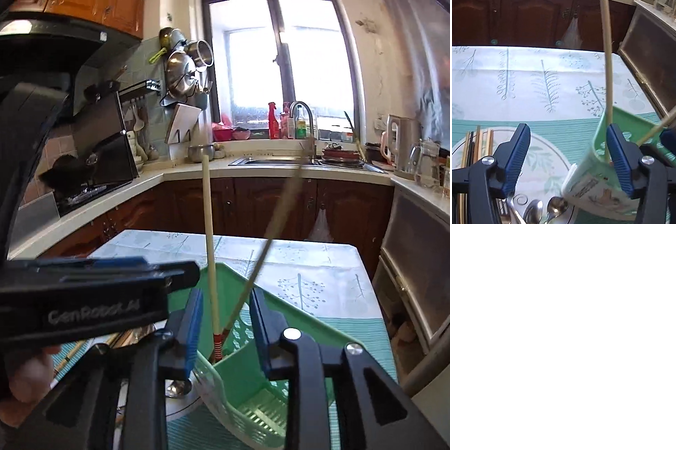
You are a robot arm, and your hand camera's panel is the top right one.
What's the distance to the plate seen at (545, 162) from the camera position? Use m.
~0.258 m.
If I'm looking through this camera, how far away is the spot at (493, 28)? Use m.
~0.804 m.
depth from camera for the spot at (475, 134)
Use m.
~0.259 m.
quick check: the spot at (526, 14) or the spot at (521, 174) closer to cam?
The spot at (521, 174).
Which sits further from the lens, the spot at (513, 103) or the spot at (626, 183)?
The spot at (513, 103).
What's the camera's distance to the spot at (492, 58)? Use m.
~0.385 m.
